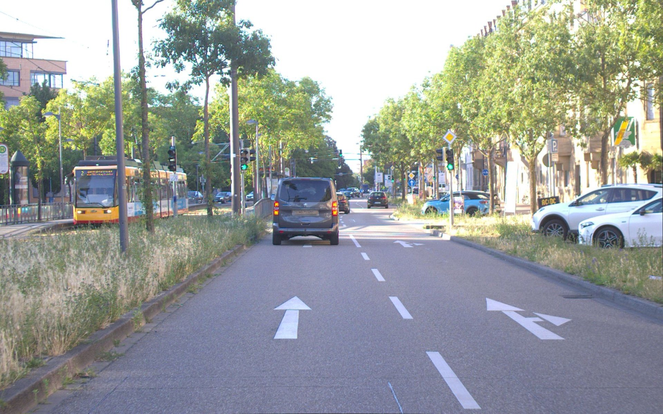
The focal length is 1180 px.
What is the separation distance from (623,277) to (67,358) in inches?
397

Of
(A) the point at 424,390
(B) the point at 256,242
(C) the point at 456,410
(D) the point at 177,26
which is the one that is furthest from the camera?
(D) the point at 177,26

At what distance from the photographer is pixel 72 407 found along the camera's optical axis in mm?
8307

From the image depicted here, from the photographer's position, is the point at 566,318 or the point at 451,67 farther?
the point at 451,67

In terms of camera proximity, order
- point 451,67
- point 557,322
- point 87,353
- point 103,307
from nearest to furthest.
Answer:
point 87,353
point 103,307
point 557,322
point 451,67

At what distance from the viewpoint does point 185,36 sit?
3680 cm

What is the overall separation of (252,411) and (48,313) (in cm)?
287

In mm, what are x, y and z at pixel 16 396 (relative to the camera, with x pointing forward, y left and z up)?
(7946, 2102, -1296)

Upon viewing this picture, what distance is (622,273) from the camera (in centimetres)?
1788

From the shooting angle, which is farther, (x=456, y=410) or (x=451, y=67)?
(x=451, y=67)

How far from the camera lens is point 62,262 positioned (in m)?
15.3

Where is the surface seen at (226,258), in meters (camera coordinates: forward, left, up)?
(23.65, 2.05, -1.12)

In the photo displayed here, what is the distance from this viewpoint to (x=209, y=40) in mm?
36316

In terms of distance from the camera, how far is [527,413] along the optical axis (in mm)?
8133

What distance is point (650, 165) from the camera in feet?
209

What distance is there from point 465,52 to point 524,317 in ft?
151

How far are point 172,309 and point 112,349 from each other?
157 inches

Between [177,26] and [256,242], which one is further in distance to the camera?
[177,26]

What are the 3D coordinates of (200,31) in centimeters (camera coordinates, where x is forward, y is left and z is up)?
(3607, 392, 518)

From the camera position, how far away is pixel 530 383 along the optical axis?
9.44 m

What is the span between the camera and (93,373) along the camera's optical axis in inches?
382

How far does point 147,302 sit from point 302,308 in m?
2.19

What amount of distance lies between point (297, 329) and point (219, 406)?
4639 millimetres
